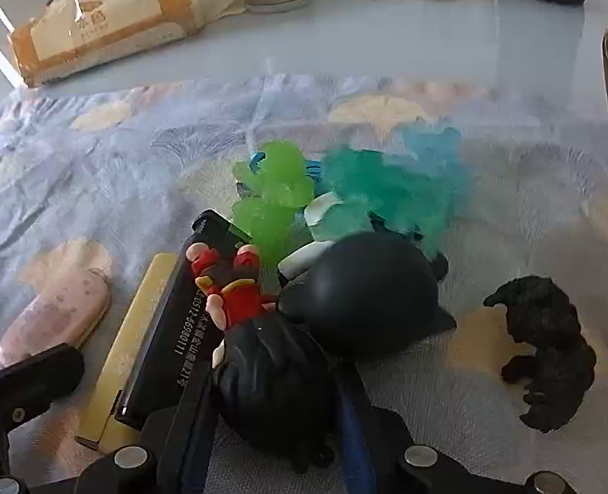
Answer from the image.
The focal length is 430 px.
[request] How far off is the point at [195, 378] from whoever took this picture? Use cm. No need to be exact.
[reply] Roughly 11 cm from the viewpoint.
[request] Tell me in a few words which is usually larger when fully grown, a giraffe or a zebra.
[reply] A giraffe
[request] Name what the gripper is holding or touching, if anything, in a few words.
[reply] A black-haired figurine in red
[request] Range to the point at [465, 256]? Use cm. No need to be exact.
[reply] Its depth is about 16 cm.
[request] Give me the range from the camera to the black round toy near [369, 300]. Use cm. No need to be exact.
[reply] The depth is 12 cm.
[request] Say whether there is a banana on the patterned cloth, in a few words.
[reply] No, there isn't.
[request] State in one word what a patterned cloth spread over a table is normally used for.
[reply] Covering
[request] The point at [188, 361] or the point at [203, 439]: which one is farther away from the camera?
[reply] Probably the point at [188, 361].
